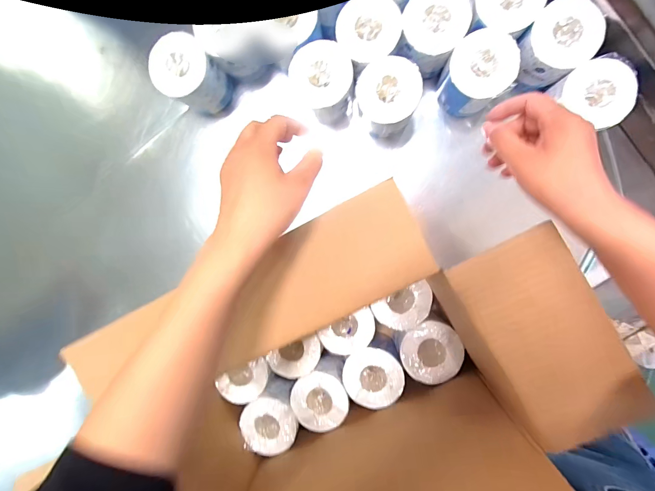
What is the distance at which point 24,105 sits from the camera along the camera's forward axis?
1220 mm

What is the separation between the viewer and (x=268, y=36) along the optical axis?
22.94 inches

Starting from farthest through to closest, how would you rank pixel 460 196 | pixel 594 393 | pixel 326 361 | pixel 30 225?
1. pixel 30 225
2. pixel 460 196
3. pixel 326 361
4. pixel 594 393

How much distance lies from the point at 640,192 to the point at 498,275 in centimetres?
51.2

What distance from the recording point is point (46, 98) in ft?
4.20

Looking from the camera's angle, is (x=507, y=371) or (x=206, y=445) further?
(x=206, y=445)

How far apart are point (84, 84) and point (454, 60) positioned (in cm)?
157.5

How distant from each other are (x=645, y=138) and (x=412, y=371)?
54.4 cm

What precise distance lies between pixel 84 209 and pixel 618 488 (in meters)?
1.75

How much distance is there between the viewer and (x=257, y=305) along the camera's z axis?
13.45 inches

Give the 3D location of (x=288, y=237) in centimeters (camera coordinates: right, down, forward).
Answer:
(-3.9, -0.8, 33.3)

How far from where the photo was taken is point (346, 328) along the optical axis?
0.57 m

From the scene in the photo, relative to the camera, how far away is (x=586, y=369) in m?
0.30

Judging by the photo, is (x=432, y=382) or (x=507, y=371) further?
(x=432, y=382)

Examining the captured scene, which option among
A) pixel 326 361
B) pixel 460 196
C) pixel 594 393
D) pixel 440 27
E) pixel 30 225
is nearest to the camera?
pixel 594 393

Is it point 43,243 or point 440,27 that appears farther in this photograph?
point 43,243

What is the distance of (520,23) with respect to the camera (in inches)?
19.87

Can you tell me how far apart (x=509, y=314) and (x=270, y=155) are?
0.26 metres

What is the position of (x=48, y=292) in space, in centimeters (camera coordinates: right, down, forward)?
(-107.3, 18.1, 130.4)

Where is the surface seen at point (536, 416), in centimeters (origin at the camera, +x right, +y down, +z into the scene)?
(18.8, 15.4, 30.5)

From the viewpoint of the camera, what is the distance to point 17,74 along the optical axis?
119.8cm

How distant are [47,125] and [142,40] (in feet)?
2.80

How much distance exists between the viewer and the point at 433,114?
639 mm
